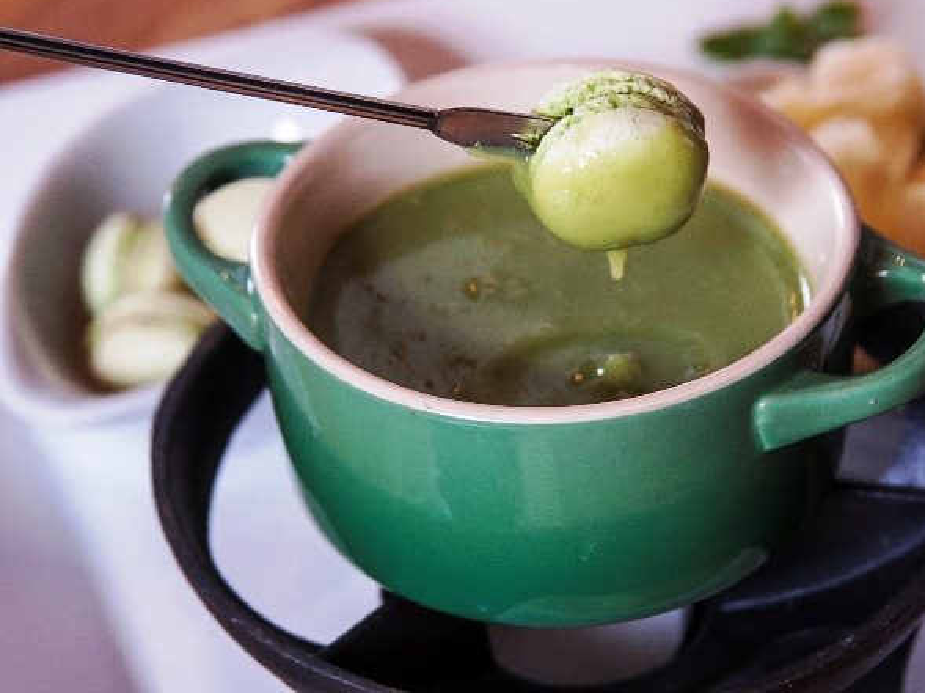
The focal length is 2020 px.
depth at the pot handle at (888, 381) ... 30.2 centimeters
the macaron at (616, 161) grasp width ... 3.0 centimeters
